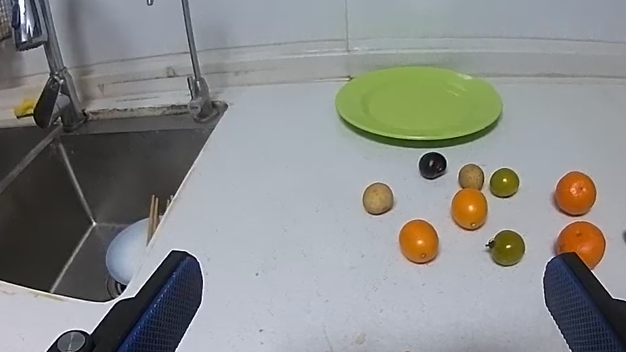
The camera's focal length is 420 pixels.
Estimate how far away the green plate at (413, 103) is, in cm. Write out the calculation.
True size: about 21.6 cm
Edges: (336, 103), (501, 103)
Apparent size = 501 - 336 = 165 px
Distance = focal length * true size / apparent size = 420 * 21.6 / 165 = 55.0 cm
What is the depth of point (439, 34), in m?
0.64
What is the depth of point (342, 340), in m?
0.26
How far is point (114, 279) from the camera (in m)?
0.51
